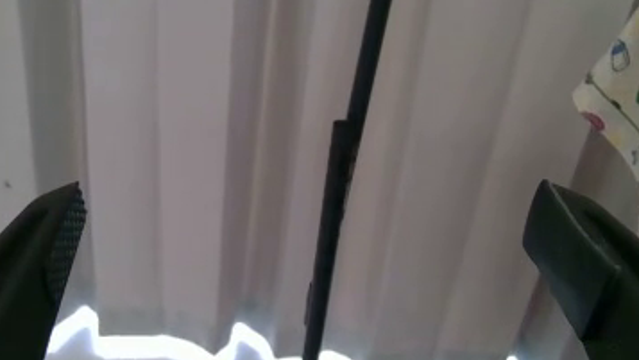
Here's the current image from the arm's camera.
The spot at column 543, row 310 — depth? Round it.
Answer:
Around 125 cm.
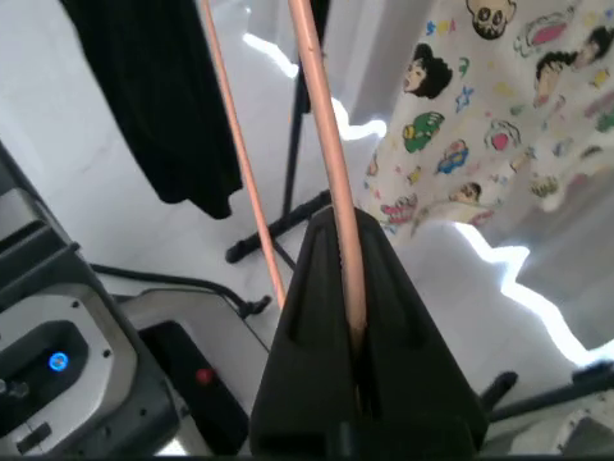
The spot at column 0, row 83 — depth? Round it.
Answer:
Around 150 cm.
